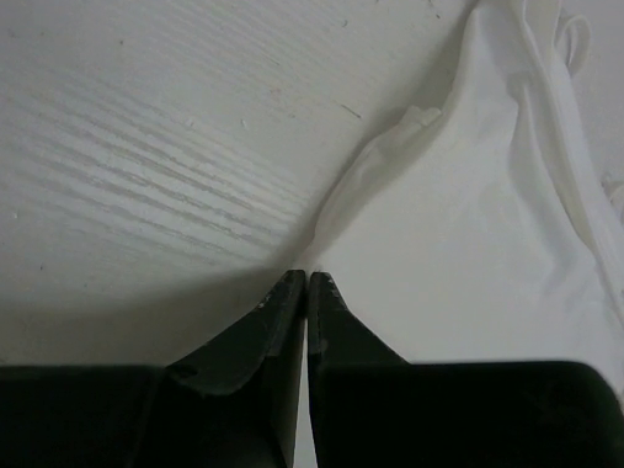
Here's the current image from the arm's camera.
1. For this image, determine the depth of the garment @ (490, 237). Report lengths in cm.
~22.2 centimeters
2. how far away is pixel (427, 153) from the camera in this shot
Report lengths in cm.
~19.5 centimeters
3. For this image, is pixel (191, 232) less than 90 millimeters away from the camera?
No
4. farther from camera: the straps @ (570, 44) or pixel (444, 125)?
The straps @ (570, 44)
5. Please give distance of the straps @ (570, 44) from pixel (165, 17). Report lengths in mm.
~239 millimeters
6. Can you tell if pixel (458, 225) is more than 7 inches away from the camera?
Yes
